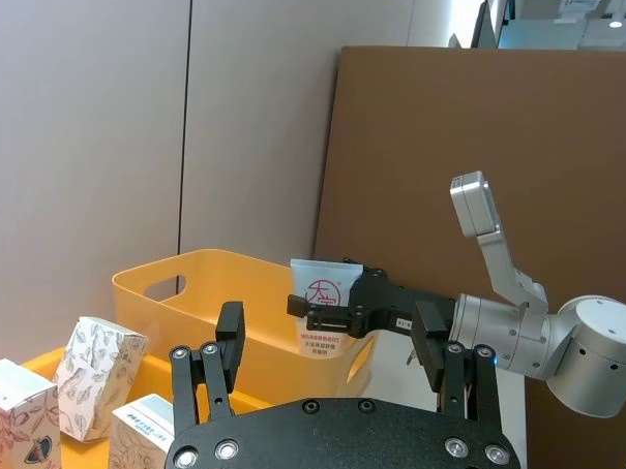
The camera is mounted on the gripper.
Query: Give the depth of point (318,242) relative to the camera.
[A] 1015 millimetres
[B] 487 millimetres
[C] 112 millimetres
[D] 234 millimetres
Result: [A] 1015 millimetres
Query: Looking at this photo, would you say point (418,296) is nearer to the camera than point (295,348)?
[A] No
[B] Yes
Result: [B] Yes
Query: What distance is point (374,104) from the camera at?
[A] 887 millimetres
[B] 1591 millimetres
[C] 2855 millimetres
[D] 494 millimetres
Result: [A] 887 millimetres
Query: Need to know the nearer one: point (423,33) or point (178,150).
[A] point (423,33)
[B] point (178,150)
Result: [B] point (178,150)
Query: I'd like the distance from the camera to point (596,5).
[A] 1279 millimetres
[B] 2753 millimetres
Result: [B] 2753 millimetres
